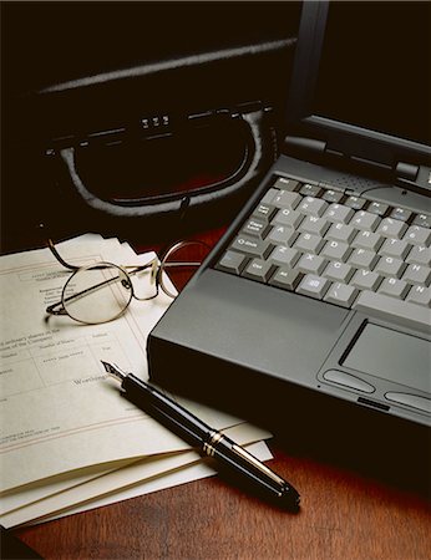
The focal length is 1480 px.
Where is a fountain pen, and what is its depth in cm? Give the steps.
Location: (207, 441)
Opposite edges: (102, 361), (297, 505)
Size in pixels = sqrt((297 - 102)^2 + (505 - 361)^2) = 242 px
True size ≈ 14.2 cm
Depth = focal length * true size / size in pixels = 1480 * 14.2 / 242 = 86.8 cm
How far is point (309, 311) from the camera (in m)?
0.91
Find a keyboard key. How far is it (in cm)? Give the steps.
Location: (252, 247)
Opposite edges: (233, 242), (270, 250)
Size in pixels = sqrt((270 - 233)^2 + (250 - 242)^2) = 38 px
True size ≈ 2.4 cm
Depth = focal length * true size / size in pixels = 1480 * 2.4 / 38 = 93.5 cm
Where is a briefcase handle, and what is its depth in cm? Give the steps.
Location: (196, 198)
Opposite edges: (86, 205), (275, 151)
Size in pixels = sqrt((275 - 86)^2 + (205 - 151)^2) = 197 px
True size ≈ 13.7 cm
Depth = focal length * true size / size in pixels = 1480 * 13.7 / 197 = 102.9 cm
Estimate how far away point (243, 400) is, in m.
0.89
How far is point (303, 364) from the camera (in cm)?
87.7
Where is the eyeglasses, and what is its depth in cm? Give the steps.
Location: (123, 283)
Opposite edges: (46, 308), (208, 252)
Size in pixels = sqrt((208 - 46)^2 + (308 - 252)^2) = 171 px
True size ≈ 11.4 cm
Depth = focal length * true size / size in pixels = 1480 * 11.4 / 171 = 98.7 cm
